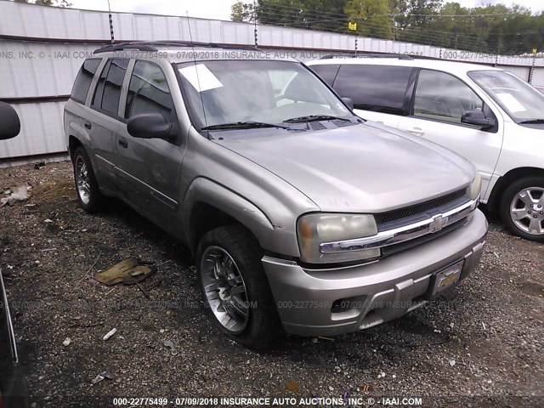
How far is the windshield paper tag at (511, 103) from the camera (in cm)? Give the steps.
Edge pixels: (495, 94), (526, 110)
Actual size ≈ 38.5 cm
Size in pixels = √((526 − 495)² + (110 − 94)²) = 35 px
Focal length ≈ 420 px
Depth = focal length × actual size / size in pixels = 420 × 38.5 / 35 = 462.0 cm
